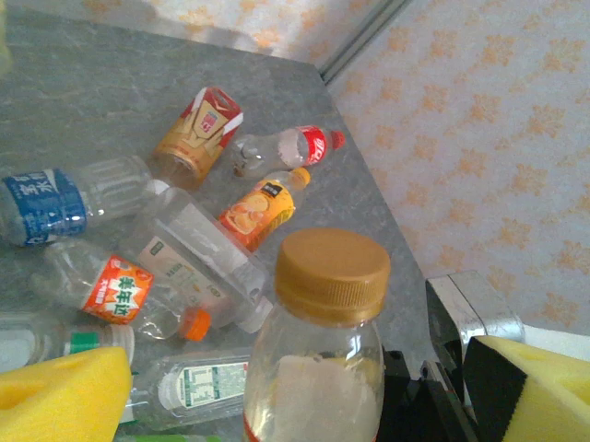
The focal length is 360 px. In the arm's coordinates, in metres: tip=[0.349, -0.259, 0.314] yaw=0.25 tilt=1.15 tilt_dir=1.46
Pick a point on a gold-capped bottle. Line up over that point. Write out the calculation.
Gold-capped bottle: pixel (318, 341)
Where the gripper would land: (76, 422)
Error right in the picture ≈ 0.025 m
Error up in the picture ≈ 0.011 m
Picture right, in the arm's axes = (cos(yaw), sin(yaw)) = (cos(0.25), sin(0.25)) = (0.969, 0.247)
Picture up, in the arm's axes = (-sin(yaw), cos(yaw)) = (-0.247, 0.969)
Move = error right * picture right + error up * picture up = 0.025 * (0.969, 0.247) + 0.011 * (-0.247, 0.969) = (0.022, 0.017) m
Target = tip + move = (0.349, -0.259) + (0.022, 0.017) = (0.371, -0.242) m
Length of the move = sqrt(0.022^2 + 0.017^2) = 0.028 m
Lined up already (within 0.02 m)? 0.028 >= 0.02, so no
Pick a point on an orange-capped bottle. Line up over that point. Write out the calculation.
Orange-capped bottle: pixel (115, 290)
Where the gripper would land: (76, 422)
Error right in the picture ≈ -0.007 m, ignoring height (the point only appears right of the landing spot because of the viewpoint)
Error up in the picture ≈ 0.095 m
Picture right, in the arm's axes = (cos(yaw), sin(yaw)) = (cos(0.25), sin(0.25)) = (0.969, 0.247)
Picture up, in the arm's axes = (-sin(yaw), cos(yaw)) = (-0.247, 0.969)
Move = error right * picture right + error up * picture up = -0.007 * (0.969, 0.247) + 0.095 * (-0.247, 0.969) = (-0.030, 0.090) m
Target = tip + move = (0.349, -0.259) + (-0.030, 0.090) = (0.319, -0.169) m
Length of the move = sqrt((-0.030)^2 + 0.090^2) = 0.095 m
Lined up already (within 0.02 m)? 0.095 >= 0.02, so no
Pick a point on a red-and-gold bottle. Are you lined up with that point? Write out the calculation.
Red-and-gold bottle: pixel (198, 129)
Where the gripper would land: (76, 422)
Error right in the picture ≈ 0.032 m
Error up in the picture ≈ 0.300 m
Picture right, in the arm's axes = (cos(yaw), sin(yaw)) = (cos(0.25), sin(0.25)) = (0.969, 0.247)
Picture up, in the arm's axes = (-sin(yaw), cos(yaw)) = (-0.247, 0.969)
Move = error right * picture right + error up * picture up = 0.032 * (0.969, 0.247) + 0.300 * (-0.247, 0.969) = (-0.043, 0.299) m
Target = tip + move = (0.349, -0.259) + (-0.043, 0.299) = (0.306, 0.040) m
Length of the move = sqrt((-0.043)^2 + 0.299^2) = 0.302 m
Lined up (within 0.02 m)? 0.302 >= 0.02, so no
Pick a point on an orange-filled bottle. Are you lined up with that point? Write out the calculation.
Orange-filled bottle: pixel (263, 206)
Where the gripper would land: (76, 422)
Error right in the picture ≈ 0.130 m
Error up in the picture ≈ 0.233 m
Picture right, in the arm's axes = (cos(yaw), sin(yaw)) = (cos(0.25), sin(0.25)) = (0.969, 0.247)
Picture up, in the arm's axes = (-sin(yaw), cos(yaw)) = (-0.247, 0.969)
Move = error right * picture right + error up * picture up = 0.130 * (0.969, 0.247) + 0.233 * (-0.247, 0.969) = (0.068, 0.258) m
Target = tip + move = (0.349, -0.259) + (0.068, 0.258) = (0.417, -0.001) m
Length of the move = sqrt(0.068^2 + 0.258^2) = 0.267 m
Lined up (within 0.02 m)? 0.267 >= 0.02, so no
